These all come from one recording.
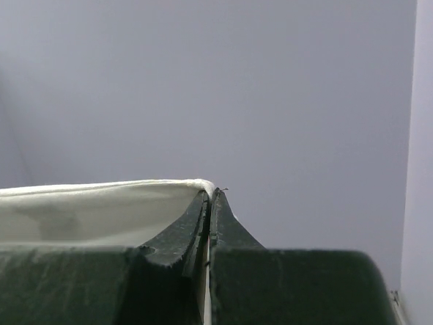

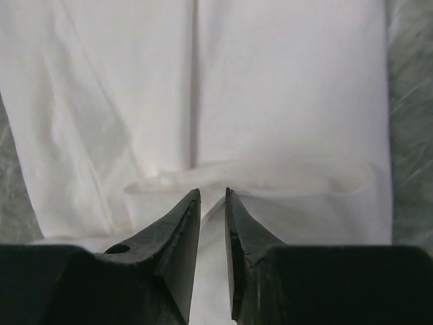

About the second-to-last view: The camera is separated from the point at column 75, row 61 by 84.4 cm.
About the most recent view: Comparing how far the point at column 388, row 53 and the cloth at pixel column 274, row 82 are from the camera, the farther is the cloth at pixel column 274, row 82.
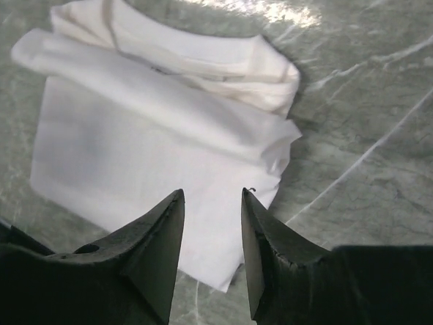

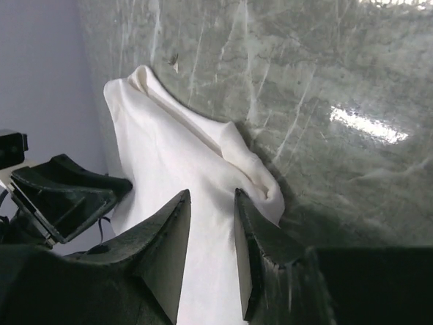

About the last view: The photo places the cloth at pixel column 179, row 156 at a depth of 19.0 cm.
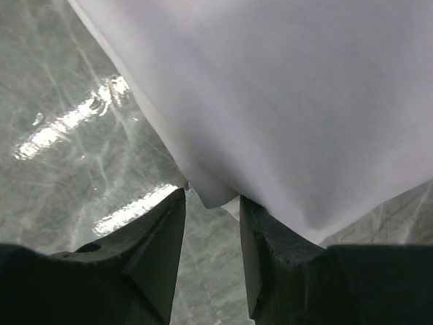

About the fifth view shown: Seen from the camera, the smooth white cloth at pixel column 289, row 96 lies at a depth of 13.4 cm.
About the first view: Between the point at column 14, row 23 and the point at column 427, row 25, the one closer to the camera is the point at column 427, row 25.
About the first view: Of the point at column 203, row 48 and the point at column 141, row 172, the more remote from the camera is the point at column 141, row 172.
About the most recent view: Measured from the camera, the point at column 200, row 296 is 19.3 cm away.
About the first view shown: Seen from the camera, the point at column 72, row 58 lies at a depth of 84.4 cm.
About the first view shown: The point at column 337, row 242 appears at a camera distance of 82.2 cm.
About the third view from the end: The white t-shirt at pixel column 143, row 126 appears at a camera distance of 27.3 cm.
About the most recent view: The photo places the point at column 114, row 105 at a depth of 13.6 cm.
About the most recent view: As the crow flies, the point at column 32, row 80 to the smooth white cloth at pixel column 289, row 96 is 11.8 cm.
